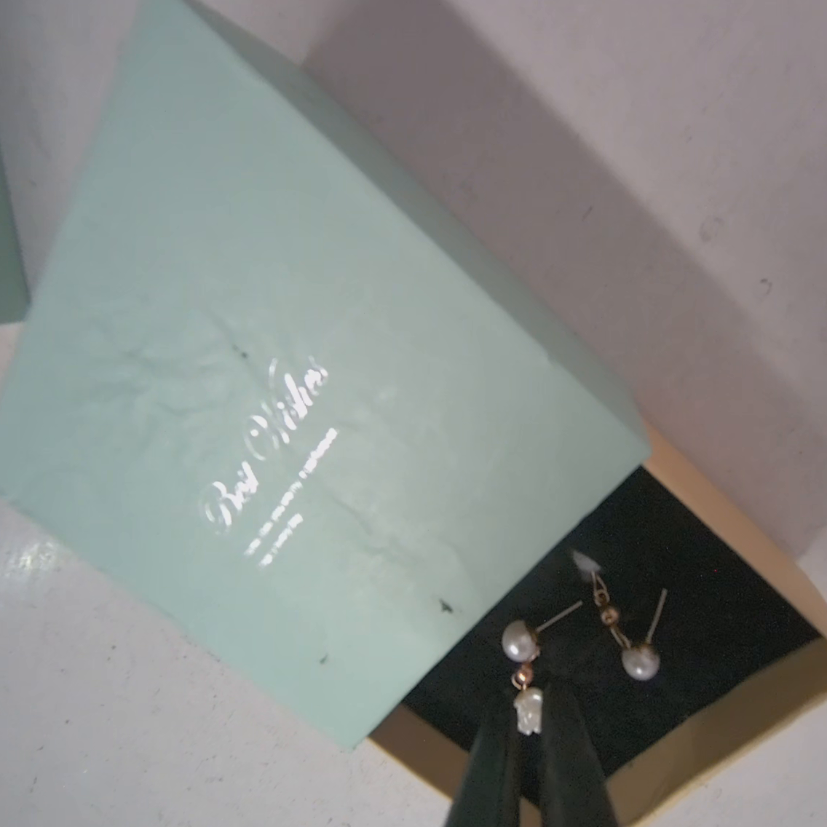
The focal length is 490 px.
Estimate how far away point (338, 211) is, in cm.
7.4
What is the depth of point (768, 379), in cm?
10.8
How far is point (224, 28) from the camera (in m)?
0.073
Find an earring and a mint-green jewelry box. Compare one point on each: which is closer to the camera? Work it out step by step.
Earring: at (517, 638), depth ≈ 12.5 cm
Mint-green jewelry box: at (304, 422), depth ≈ 8.5 cm
Compare the depths: 8.5 < 12.5
Closer: mint-green jewelry box
